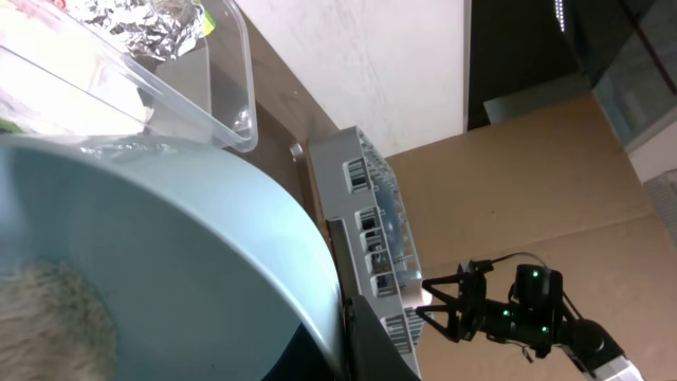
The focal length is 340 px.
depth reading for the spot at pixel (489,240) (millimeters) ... 1093
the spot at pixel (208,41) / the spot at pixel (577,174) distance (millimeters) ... 1151
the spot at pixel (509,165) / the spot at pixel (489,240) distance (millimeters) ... 258
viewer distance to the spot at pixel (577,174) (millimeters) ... 1055
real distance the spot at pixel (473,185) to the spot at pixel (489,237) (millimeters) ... 178
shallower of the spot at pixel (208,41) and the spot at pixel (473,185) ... spot at pixel (208,41)
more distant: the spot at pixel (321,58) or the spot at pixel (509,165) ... spot at pixel (509,165)
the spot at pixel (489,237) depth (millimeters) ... 1095
